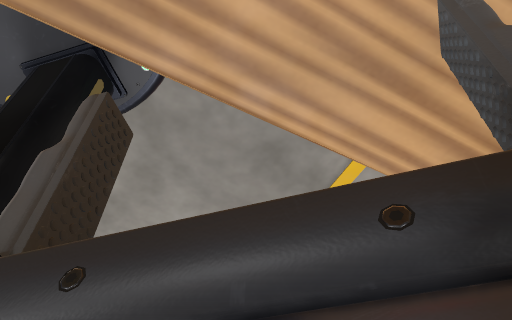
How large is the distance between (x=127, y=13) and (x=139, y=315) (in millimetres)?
321

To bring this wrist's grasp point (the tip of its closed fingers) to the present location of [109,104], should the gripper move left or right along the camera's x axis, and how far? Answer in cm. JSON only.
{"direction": "left", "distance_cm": 5.5}

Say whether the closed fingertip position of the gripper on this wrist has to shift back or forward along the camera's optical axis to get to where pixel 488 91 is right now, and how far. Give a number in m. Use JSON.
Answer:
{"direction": "back", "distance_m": 0.047}

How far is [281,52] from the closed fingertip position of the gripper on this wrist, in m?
0.215

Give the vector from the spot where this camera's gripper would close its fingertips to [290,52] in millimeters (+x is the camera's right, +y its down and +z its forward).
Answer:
(23, -56, 206)

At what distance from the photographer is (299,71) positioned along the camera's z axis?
370 millimetres

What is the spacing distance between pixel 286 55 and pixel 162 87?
3.197 ft

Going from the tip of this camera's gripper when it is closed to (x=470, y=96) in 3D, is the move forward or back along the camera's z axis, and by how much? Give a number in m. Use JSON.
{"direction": "back", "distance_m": 0.031}

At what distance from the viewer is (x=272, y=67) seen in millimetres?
368

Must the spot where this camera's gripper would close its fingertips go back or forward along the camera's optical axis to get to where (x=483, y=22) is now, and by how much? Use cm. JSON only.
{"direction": "back", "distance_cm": 3.8}

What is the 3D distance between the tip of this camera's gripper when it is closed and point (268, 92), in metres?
0.232

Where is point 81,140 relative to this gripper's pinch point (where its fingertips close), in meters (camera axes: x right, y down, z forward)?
(-0.057, 0.024, -0.017)

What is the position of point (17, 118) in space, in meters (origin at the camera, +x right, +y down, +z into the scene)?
(-0.402, -0.070, 0.762)

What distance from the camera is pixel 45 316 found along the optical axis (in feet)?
0.220

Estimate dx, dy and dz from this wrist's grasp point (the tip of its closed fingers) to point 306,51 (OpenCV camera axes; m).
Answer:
(0.036, -0.057, 0.205)

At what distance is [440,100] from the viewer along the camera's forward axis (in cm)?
38.4

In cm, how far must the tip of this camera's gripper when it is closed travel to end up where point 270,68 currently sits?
22.1

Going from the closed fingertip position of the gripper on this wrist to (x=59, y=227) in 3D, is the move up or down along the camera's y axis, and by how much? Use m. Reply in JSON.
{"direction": "down", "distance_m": 0.047}

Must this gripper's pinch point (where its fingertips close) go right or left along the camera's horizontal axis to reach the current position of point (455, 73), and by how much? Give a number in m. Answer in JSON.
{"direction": "right", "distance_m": 0.055}

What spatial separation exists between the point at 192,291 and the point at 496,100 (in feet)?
0.270
